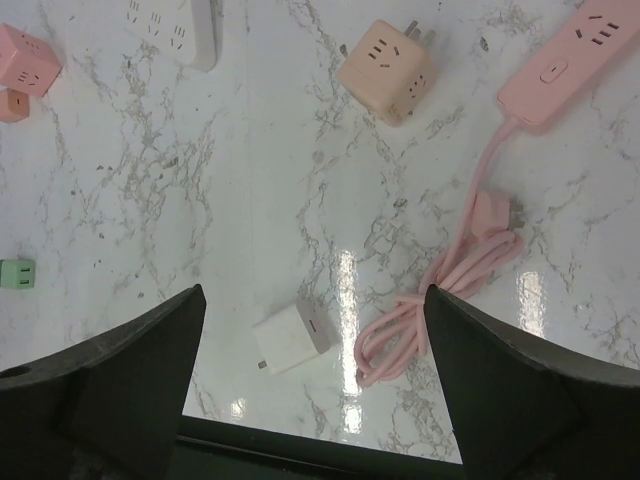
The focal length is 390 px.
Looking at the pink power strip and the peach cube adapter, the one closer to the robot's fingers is the peach cube adapter.
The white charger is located 22.7 centimetres from the end effector's fingertips.
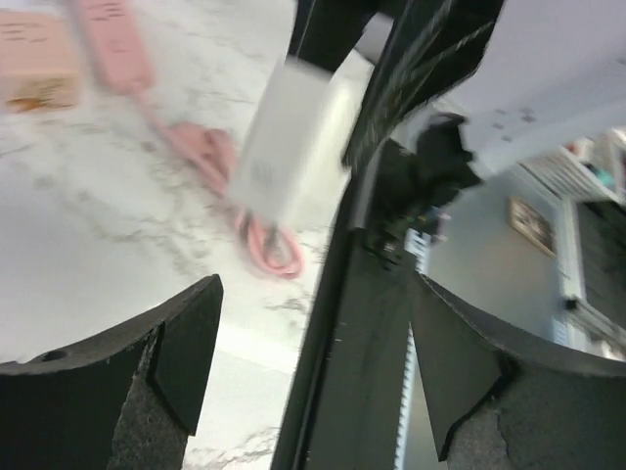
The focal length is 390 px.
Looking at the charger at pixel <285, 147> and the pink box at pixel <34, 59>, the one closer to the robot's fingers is the charger.
